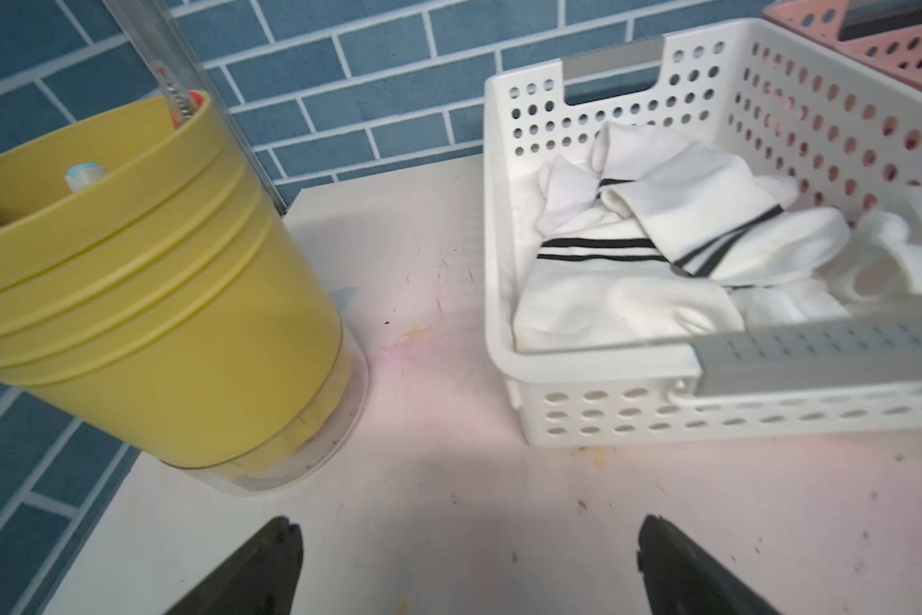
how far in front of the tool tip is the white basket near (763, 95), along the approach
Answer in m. 0.247
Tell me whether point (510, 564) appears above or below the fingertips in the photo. below
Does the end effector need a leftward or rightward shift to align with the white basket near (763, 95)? right
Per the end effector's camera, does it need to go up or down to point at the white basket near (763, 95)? up
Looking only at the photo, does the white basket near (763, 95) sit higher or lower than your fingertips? higher
